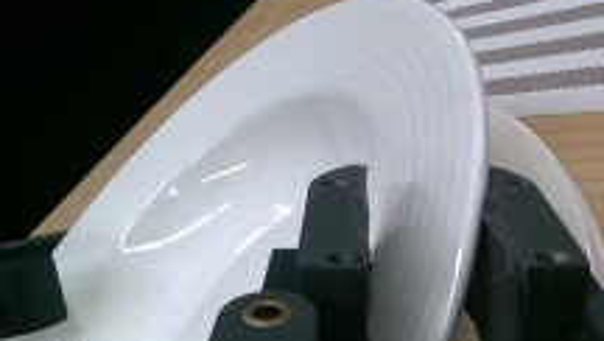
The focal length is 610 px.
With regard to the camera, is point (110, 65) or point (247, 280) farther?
point (110, 65)

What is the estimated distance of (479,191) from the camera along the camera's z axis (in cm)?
8.6

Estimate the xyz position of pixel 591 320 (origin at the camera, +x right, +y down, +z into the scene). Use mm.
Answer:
(33, 17, 65)

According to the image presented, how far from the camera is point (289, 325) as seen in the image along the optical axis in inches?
2.69

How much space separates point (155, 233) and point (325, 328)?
17.2cm

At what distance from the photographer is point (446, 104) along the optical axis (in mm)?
106

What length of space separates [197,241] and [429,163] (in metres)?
0.146

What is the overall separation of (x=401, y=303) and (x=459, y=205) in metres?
0.017

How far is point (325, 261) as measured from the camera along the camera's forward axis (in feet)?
0.249

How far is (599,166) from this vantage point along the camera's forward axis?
0.603 ft

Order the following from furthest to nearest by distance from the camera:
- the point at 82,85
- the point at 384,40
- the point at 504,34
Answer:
1. the point at 82,85
2. the point at 504,34
3. the point at 384,40

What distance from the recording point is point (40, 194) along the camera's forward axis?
3.910ft

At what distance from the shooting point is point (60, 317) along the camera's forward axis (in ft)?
0.691

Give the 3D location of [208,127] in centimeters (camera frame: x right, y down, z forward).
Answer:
(-3.4, -1.6, 23.0)

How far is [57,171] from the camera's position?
120.1 cm

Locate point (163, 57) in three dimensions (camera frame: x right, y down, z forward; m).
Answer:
(-0.272, -0.226, 1.254)

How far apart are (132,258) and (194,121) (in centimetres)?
5.7

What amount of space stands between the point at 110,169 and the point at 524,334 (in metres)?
0.468

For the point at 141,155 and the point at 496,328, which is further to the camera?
the point at 141,155

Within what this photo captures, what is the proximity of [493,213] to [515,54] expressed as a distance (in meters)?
0.196

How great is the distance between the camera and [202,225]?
231 mm

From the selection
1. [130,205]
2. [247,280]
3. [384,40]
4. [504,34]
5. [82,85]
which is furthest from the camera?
[82,85]

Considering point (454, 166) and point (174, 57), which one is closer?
point (454, 166)
